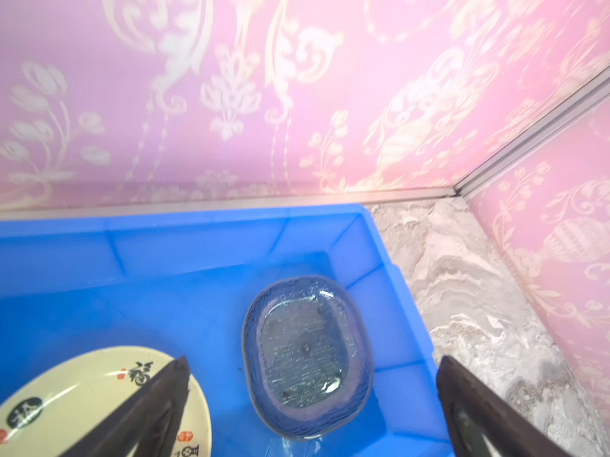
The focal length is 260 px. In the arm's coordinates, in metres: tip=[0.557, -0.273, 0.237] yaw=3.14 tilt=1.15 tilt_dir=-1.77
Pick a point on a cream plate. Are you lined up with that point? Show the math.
Cream plate: at (65, 402)
Spot straight below the gripper: (227, 404)
Error right in the picture ~ -0.121 m
Error up in the picture ~ -0.002 m
Picture right, in the arm's axes = (cos(yaw), sin(yaw)) = (cos(3.14), sin(3.14)) = (-1.000, 0.002)
Picture up, in the arm's axes = (-sin(yaw), cos(yaw)) = (-0.002, -1.000)
Move = error right * picture right + error up * picture up = -0.121 * (-1.000, 0.002) + (-0.002) * (-0.002, -1.000) = (0.121, 0.002) m
Goal = tip + move = (0.557, -0.273) + (0.121, 0.002) = (0.678, -0.271) m
Length of the move = sqrt(0.121**2 + 0.002**2) = 0.121 m
Lined up (within 0.02 m)? 0.121 >= 0.02, so no
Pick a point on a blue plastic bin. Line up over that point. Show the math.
Blue plastic bin: at (60, 289)
Spot straight below the gripper: (227, 404)
Error right in the picture ~ -0.163 m
Error up in the picture ~ 0.078 m
Picture right, in the arm's axes = (cos(yaw), sin(yaw)) = (cos(3.14), sin(3.14)) = (-1.000, 0.002)
Picture up, in the arm's axes = (-sin(yaw), cos(yaw)) = (-0.002, -1.000)
Move = error right * picture right + error up * picture up = -0.163 * (-1.000, 0.002) + 0.078 * (-0.002, -1.000) = (0.163, -0.078) m
Goal = tip + move = (0.557, -0.273) + (0.163, -0.078) = (0.720, -0.351) m
Length of the move = sqrt(0.163**2 + (-0.078)**2) = 0.181 m
Lined up before moving (within 0.02 m)? 0.181 >= 0.02, so no
